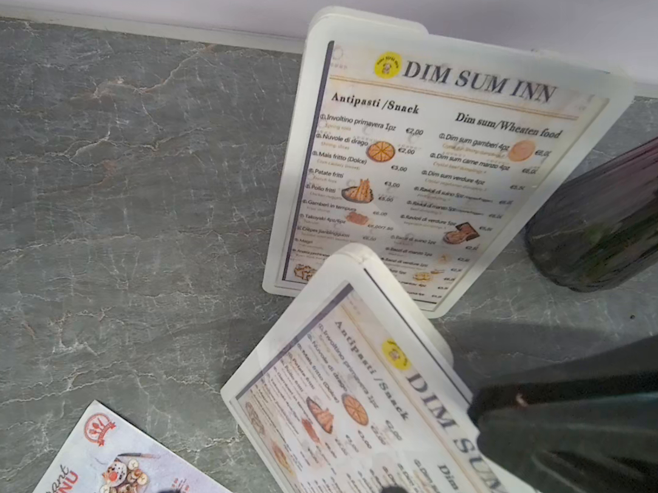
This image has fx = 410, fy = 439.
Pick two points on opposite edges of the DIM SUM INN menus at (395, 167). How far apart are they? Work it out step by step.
Actual size ≈ 16.7 cm
Edges: (287, 146), (546, 198)
Apparent size = √((546 - 287)² + (198 - 146)²) = 264 px
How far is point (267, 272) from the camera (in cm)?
34.7
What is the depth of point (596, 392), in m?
0.105
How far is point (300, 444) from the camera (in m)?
0.256
